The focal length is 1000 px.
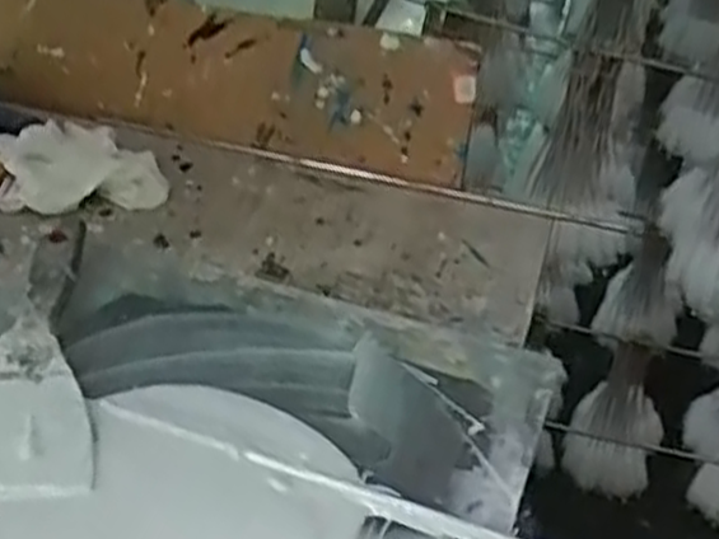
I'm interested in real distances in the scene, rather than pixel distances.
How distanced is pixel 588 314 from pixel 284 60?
2.734 ft

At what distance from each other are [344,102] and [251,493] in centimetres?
32.8

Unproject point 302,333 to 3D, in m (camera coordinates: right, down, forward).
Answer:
(-0.035, 0.039, 0.613)

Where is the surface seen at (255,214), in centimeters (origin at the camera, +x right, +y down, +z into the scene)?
(-7.4, -4.0, 71.3)

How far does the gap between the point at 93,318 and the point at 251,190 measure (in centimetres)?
17.3

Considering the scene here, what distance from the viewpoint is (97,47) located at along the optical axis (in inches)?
30.07

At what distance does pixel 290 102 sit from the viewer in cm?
74.4

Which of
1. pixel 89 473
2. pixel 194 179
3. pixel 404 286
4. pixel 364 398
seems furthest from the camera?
pixel 194 179

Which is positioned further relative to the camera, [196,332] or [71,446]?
[196,332]

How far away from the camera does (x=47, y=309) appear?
577 mm

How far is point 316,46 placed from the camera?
713 millimetres

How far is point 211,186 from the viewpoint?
735 mm

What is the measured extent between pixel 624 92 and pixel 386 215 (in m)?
0.794

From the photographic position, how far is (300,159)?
76.1 cm

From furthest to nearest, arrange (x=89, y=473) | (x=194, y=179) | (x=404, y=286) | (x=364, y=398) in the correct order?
(x=194, y=179) > (x=404, y=286) > (x=364, y=398) > (x=89, y=473)

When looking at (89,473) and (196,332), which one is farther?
(196,332)

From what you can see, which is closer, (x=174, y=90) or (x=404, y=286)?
(x=404, y=286)

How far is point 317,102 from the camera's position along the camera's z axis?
73.9 cm

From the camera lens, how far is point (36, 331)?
0.565 m

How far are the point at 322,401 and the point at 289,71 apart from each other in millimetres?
273

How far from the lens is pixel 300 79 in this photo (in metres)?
0.732

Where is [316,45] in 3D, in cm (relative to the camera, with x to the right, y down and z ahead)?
(-3.1, -16.0, 71.2)

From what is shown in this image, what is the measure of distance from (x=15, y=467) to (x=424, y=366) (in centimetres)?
23.8
